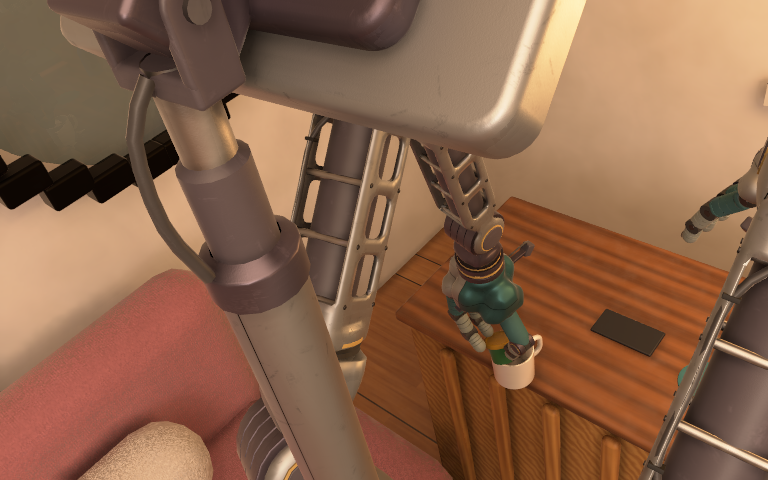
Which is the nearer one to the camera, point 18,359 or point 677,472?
point 677,472

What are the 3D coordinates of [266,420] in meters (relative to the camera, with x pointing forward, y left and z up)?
(0.798, 0.134, -0.207)

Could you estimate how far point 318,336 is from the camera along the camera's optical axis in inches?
16.04

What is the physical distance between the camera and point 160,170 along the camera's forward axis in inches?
70.11

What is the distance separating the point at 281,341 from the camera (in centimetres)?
38.8

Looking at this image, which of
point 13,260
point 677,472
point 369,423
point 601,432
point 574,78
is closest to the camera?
point 677,472

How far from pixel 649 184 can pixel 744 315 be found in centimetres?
214.7

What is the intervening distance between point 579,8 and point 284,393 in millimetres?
272

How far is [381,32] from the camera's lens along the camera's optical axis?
26.4 centimetres

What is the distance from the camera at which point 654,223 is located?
2.592m

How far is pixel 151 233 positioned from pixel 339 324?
4.651ft

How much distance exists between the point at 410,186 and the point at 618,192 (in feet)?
2.697

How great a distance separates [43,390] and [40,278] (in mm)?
350

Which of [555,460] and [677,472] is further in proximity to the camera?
[555,460]

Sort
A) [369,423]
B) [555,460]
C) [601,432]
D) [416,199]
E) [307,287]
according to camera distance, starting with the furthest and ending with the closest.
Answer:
[416,199] > [369,423] > [555,460] > [601,432] > [307,287]

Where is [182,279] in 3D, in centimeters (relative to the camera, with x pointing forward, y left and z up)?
(178.8, 51.7, -10.1)

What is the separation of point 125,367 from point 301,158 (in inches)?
38.47

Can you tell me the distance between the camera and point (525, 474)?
1.806 m

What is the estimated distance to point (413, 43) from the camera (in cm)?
27.1

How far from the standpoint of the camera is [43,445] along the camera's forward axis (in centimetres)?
154.9

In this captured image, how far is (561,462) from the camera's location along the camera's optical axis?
163.9 cm

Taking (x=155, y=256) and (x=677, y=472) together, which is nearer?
(x=677, y=472)

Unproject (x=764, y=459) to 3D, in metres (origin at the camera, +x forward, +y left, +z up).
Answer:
(0.477, -0.260, -0.150)
